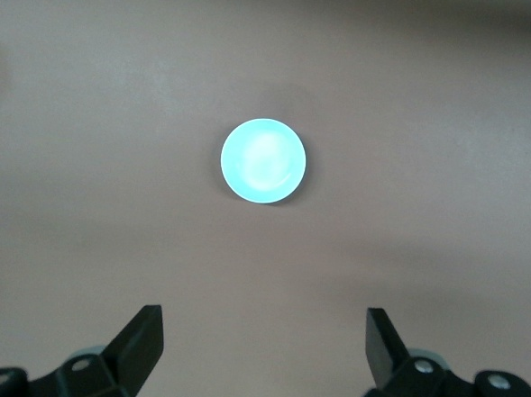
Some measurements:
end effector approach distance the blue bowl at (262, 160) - 37 centimetres.
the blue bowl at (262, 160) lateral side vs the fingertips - Left.
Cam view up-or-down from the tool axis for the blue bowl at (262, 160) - Up.
